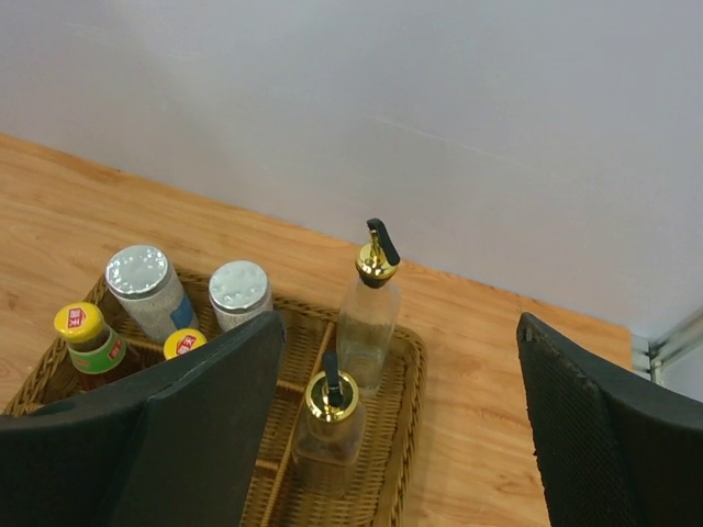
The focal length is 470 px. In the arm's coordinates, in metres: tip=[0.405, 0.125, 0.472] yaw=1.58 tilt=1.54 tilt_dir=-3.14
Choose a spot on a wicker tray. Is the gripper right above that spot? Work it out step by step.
Wicker tray: at (280, 505)
Going straight down, the gripper lands: below the image
Offset right in the image ≈ -0.050 m
Offset up in the image ≈ 0.027 m
Image right, in the arm's axes = (cos(yaw), sin(yaw)) = (cos(1.58), sin(1.58)) = (-0.009, 1.000)
Image up, in the arm's axes = (-sin(yaw), cos(yaw)) = (-1.000, -0.009)
Move = offset right × image right + offset up × image up = -0.050 × (-0.009, 1.000) + 0.027 × (-1.000, -0.009) = (-0.027, -0.050) m
Goal = tip + move = (0.405, 0.125) + (-0.027, -0.050) = (0.378, 0.075) m
Distance to move = √((-0.027)² + (-0.050)²) = 0.057 m
Lined up (within 0.02 m)? 0.057 ≥ 0.02, so no
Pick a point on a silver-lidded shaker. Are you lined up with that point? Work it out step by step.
Silver-lidded shaker: at (145, 286)
Going straight down, the gripper lands: below the image
Offset right in the image ≈ -0.201 m
Offset up in the image ≈ 0.185 m
Image right, in the arm's axes = (cos(yaw), sin(yaw)) = (cos(1.58), sin(1.58)) = (-0.009, 1.000)
Image up, in the arm's axes = (-sin(yaw), cos(yaw)) = (-1.000, -0.009)
Move = offset right × image right + offset up × image up = -0.201 × (-0.009, 1.000) + 0.185 × (-1.000, -0.009) = (-0.183, -0.203) m
Goal = tip + move = (0.405, 0.125) + (-0.183, -0.203) = (0.222, -0.078) m
Distance to move = √((-0.183)² + (-0.203)²) = 0.273 m
Lined up (within 0.02 m)? 0.273 ≥ 0.02, so no
